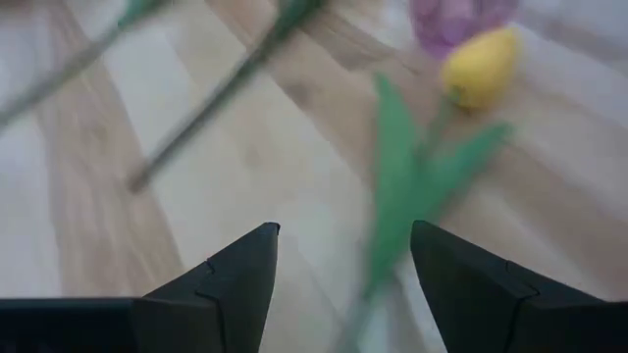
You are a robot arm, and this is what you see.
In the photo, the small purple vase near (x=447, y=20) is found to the right of the gripper.
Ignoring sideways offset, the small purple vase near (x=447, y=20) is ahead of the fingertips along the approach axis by five inches.
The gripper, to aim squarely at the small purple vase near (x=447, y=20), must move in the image up.
